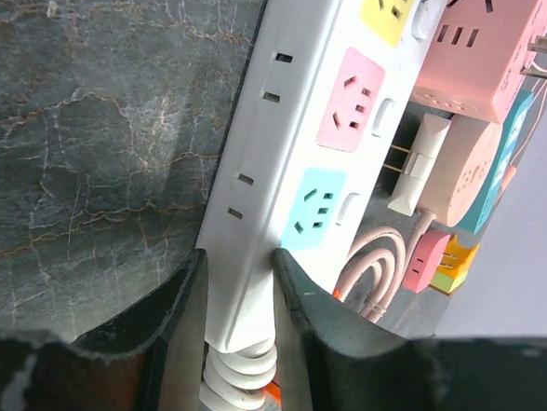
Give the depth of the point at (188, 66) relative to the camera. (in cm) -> 12.3
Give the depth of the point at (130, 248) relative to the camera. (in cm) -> 13.3
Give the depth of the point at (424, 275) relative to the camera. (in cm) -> 43.3
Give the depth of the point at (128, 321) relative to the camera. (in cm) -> 7.9
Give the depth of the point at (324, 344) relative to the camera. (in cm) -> 6.6
